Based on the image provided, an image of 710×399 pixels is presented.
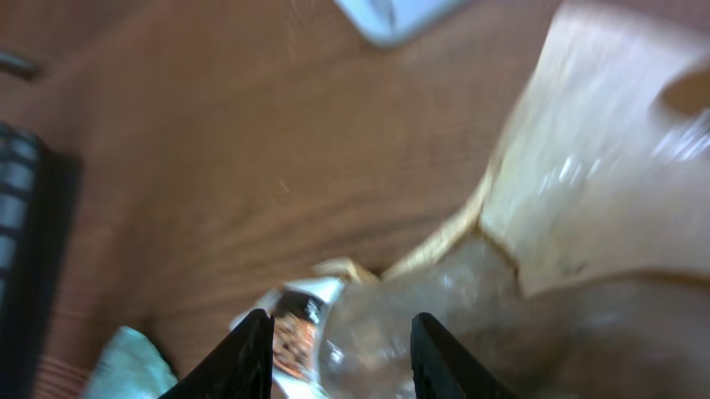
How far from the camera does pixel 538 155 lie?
5.67 inches

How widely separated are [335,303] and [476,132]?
9.8cm

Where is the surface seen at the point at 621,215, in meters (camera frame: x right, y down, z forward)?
(0.094, 0.006, 0.124)

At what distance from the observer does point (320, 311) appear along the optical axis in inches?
6.16

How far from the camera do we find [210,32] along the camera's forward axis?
1.018ft

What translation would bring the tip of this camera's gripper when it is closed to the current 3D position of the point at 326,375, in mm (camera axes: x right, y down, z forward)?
(-10, 39, 54)

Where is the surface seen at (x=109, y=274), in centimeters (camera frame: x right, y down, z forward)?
(-21.3, 6.7, 31.2)

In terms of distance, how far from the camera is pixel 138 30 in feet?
1.309

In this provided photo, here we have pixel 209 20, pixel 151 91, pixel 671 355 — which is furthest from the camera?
pixel 151 91

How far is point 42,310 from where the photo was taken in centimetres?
35.3

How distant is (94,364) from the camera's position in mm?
292

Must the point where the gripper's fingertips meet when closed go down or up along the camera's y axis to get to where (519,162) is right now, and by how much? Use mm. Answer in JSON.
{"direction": "up", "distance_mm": 49}

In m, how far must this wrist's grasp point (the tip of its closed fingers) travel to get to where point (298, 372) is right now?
0.077

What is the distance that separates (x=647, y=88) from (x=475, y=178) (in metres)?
0.068

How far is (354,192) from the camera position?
0.628 feet

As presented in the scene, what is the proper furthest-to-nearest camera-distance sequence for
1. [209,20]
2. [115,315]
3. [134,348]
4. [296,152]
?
[209,20] > [115,315] > [134,348] > [296,152]

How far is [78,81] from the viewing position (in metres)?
0.467

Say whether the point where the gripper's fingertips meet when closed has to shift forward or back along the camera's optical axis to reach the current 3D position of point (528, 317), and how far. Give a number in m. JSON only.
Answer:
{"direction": "forward", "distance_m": 0.040}

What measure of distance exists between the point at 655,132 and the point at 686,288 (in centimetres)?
5.3

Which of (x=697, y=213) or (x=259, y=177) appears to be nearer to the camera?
(x=697, y=213)

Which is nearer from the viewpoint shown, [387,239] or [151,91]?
[387,239]

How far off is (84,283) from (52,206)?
0.100 m

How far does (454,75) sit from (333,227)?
9.8 cm

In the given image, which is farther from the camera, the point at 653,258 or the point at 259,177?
the point at 259,177

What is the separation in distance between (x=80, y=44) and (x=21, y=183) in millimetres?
261

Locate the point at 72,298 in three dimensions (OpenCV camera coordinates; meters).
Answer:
(-0.266, 0.096, 0.340)

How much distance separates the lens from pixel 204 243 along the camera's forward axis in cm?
24.9
